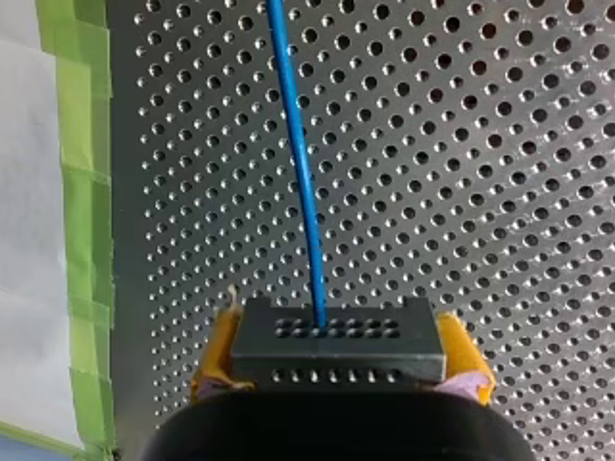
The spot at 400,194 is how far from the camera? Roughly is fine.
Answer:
39 centimeters
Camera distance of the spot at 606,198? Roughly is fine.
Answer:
35 centimeters
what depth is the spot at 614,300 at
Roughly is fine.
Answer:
38 centimeters
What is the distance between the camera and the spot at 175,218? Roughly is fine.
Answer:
45 centimeters
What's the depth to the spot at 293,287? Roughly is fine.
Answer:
44 centimeters
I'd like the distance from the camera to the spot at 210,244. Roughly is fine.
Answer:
44 centimeters
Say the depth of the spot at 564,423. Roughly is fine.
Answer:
44 centimeters
